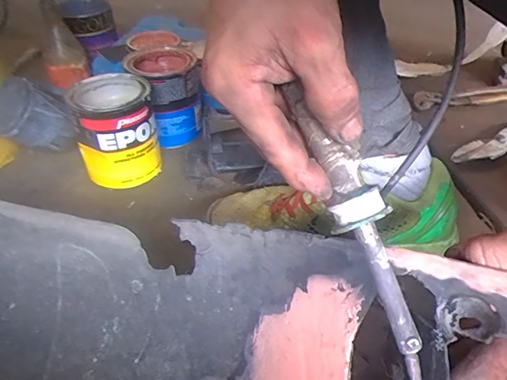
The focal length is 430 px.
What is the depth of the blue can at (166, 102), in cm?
65.3
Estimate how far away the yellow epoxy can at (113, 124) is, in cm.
58.3
